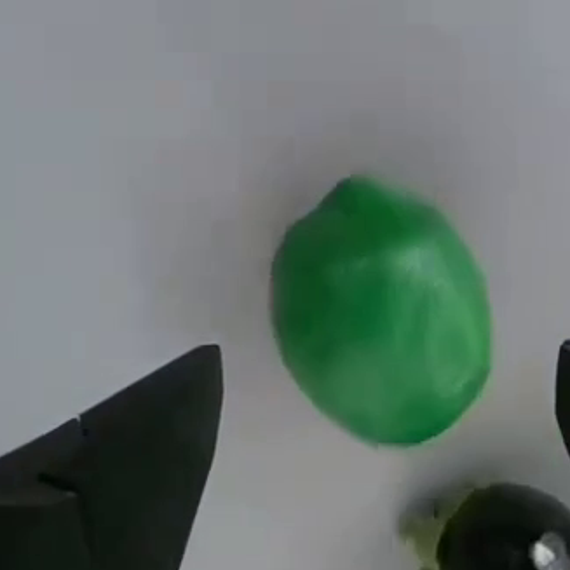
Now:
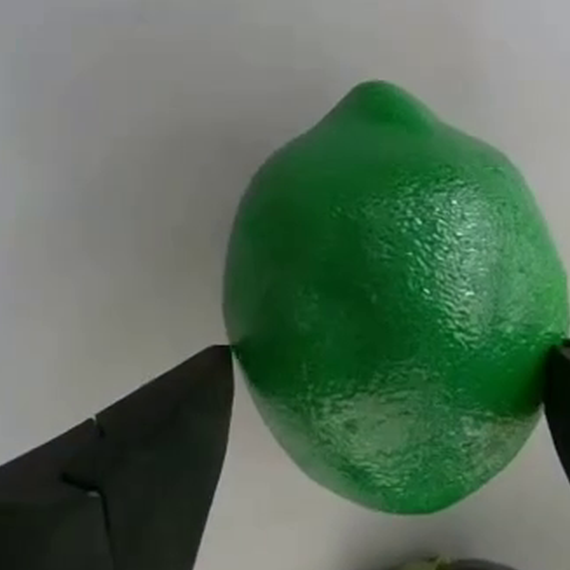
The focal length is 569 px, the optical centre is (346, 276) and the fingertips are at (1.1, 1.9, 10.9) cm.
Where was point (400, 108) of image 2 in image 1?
[364, 201]
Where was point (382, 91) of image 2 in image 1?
[354, 189]
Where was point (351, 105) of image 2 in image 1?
[333, 200]
